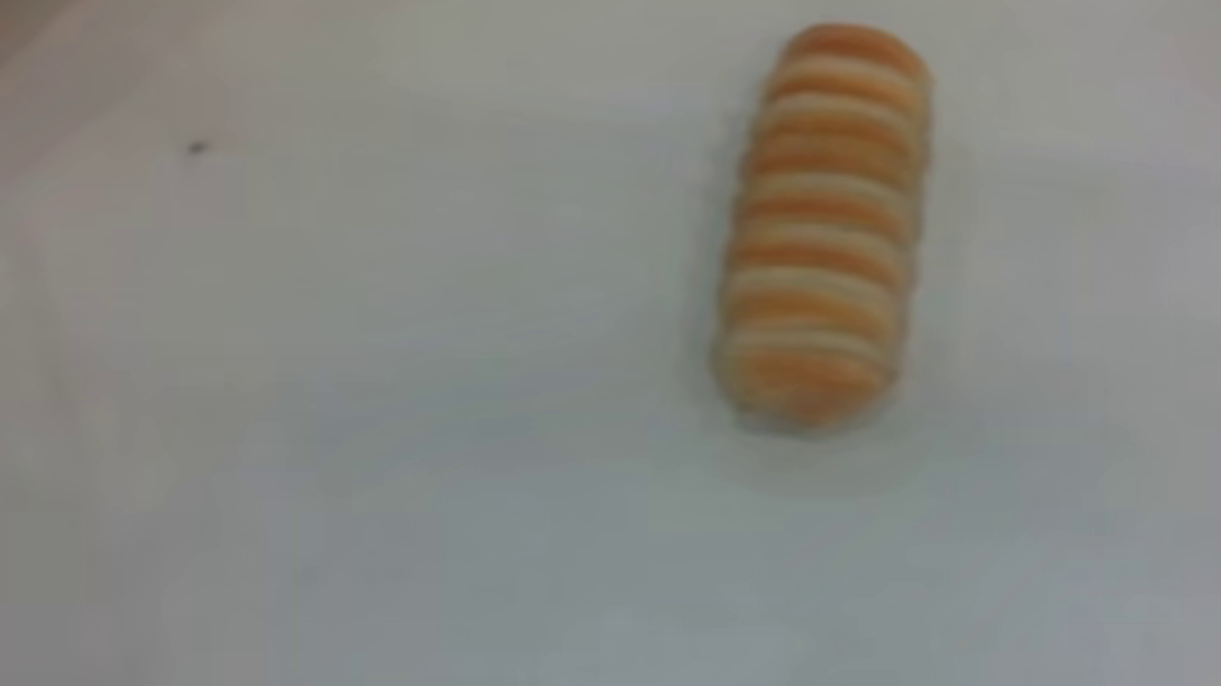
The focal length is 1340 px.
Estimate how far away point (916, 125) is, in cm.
45.5
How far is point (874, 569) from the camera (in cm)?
43.2
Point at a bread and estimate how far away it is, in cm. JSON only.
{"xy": [819, 277], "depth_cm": 42.7}
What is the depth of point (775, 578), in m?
0.43
